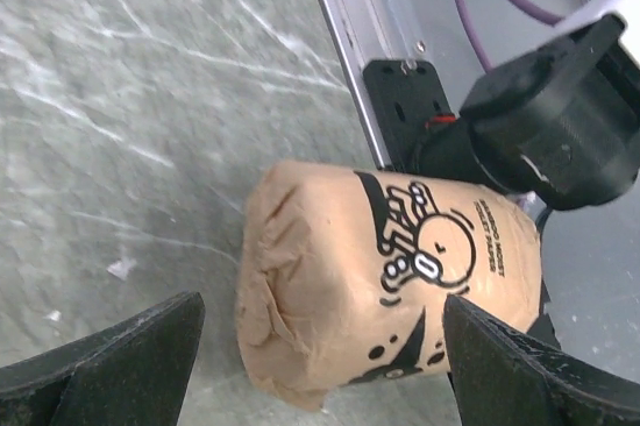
Input: What distance along the pointing axis separates the jaws from the brown paper-wrapped roll at column 388, row 283?
A: 1.5 cm B: 2.8 cm
Output: B
Input: Is the brown paper-wrapped roll at column 388, row 283 to the gripper's left or to its right?
A: right B: left
Output: A
